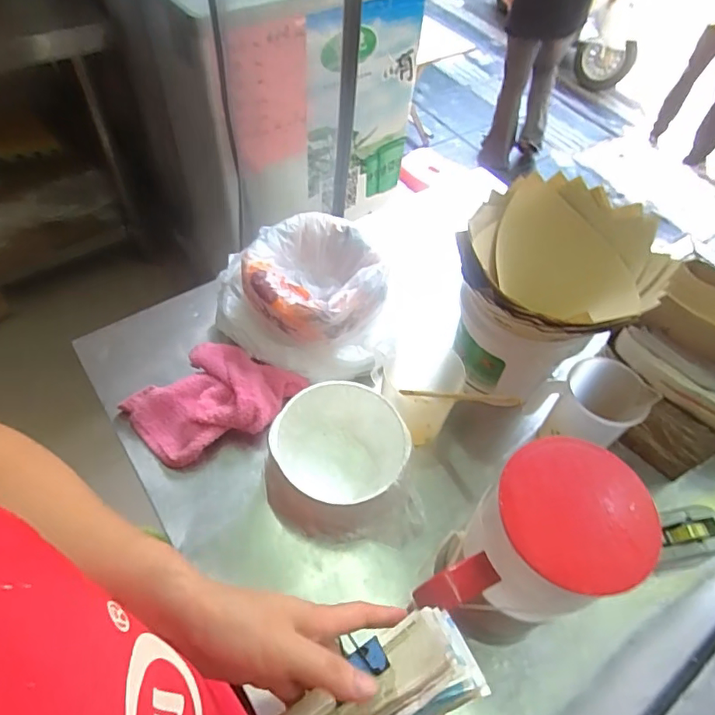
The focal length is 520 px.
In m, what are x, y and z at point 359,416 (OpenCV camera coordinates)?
(0.002, 0.073, 0.637)

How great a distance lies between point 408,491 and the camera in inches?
24.21

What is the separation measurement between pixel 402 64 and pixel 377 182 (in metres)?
0.344

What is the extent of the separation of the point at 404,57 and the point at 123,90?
28.67 inches

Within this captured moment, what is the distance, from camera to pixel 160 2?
963 mm

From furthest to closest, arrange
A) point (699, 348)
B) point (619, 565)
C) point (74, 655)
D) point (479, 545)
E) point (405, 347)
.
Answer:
point (405, 347)
point (699, 348)
point (479, 545)
point (619, 565)
point (74, 655)

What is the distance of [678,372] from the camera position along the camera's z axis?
0.583m

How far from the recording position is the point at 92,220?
1762 mm

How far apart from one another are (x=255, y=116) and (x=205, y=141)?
0.232 meters

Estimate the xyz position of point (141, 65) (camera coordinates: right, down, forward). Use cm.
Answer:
(-50.6, -68.2, 120.5)

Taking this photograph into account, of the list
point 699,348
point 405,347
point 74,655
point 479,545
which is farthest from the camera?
point 405,347

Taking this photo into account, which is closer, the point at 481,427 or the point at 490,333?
the point at 490,333

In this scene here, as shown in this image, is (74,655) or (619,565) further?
(619,565)

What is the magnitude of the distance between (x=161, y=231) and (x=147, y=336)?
3.580ft

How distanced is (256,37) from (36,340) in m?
1.232

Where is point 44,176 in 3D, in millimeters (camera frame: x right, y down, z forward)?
(-1001, -578, 1649)

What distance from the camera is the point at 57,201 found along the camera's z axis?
66.50 inches

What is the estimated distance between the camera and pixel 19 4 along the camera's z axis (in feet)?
3.994

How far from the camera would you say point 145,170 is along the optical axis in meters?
1.572

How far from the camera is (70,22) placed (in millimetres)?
1189

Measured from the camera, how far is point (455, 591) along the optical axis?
15.61 inches

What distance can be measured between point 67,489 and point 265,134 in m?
1.024
